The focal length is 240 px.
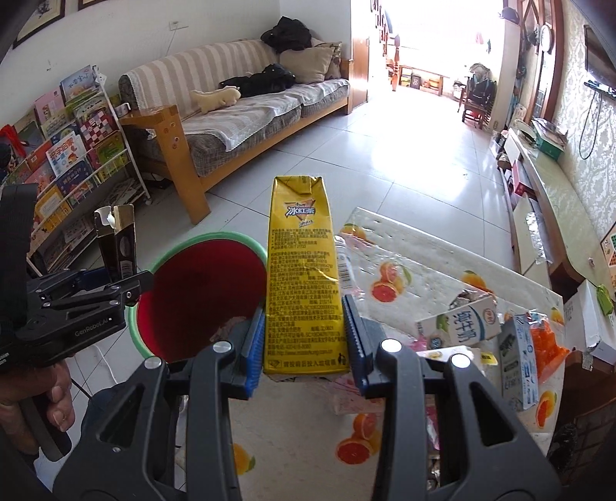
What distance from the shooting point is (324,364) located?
0.09 metres

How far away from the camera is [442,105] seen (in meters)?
2.77

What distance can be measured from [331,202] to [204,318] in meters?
0.88

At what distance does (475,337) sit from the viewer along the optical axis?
213 mm

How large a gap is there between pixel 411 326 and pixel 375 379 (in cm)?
27.7

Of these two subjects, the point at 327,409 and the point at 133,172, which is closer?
the point at 327,409

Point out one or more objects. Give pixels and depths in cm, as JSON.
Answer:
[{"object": "bin", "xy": [200, 291], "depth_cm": 43.9}, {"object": "pack", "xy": [118, 243], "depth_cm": 14.9}, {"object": "orange-print cloth", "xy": [419, 270], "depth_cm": 36.0}, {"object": "yellow iced-tea carton", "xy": [305, 278], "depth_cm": 11.3}]

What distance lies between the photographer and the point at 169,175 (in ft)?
3.71

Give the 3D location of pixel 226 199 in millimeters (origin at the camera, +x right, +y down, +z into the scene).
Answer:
(-435, -232, 1233)

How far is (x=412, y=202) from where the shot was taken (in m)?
1.17

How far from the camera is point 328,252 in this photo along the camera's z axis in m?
0.12

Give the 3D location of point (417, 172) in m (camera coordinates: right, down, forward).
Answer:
(0.722, -0.450, 1.384)

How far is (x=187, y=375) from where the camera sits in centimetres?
6.3

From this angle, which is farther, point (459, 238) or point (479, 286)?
point (459, 238)

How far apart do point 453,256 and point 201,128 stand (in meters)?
1.19

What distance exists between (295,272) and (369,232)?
329mm

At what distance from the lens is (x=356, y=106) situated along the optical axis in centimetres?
229.0
